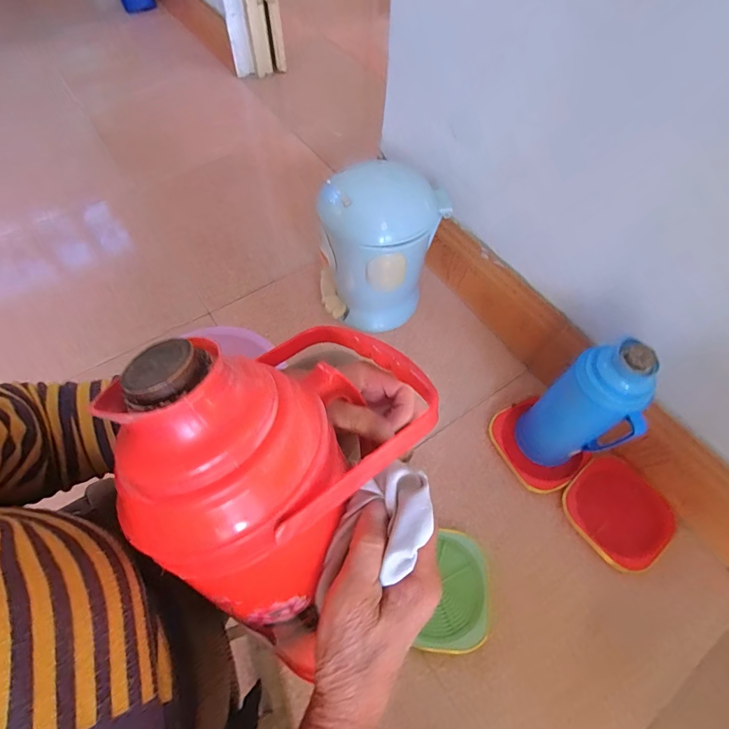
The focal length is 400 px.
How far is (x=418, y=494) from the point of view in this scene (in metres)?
0.267

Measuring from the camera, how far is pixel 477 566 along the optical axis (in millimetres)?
779

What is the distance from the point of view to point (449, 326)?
3.305ft

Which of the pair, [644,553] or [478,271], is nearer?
[644,553]

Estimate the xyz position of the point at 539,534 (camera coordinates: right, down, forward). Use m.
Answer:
(0.360, 0.349, 0.833)

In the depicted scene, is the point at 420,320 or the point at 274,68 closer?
the point at 420,320

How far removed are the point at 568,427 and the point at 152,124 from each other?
1.826m

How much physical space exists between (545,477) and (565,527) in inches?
4.04

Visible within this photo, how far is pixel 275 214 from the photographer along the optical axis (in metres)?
1.367

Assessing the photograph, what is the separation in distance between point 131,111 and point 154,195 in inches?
18.05

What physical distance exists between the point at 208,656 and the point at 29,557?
0.218 m

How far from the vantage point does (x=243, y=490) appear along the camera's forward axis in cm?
22.8

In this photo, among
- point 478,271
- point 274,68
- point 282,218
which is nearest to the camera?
point 478,271

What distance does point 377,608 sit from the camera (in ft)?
0.798

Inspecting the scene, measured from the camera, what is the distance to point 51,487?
348mm

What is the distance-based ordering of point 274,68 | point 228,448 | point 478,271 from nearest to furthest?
point 228,448, point 478,271, point 274,68

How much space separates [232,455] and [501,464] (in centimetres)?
79.8

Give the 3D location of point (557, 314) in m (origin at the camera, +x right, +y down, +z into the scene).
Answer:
(0.421, -0.109, 0.883)

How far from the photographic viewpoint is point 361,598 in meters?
0.243

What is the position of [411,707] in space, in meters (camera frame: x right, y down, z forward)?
(0.078, 0.579, 0.682)

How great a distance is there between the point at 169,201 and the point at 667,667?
1.808m

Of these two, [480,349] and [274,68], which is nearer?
[480,349]

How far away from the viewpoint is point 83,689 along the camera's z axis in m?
0.207
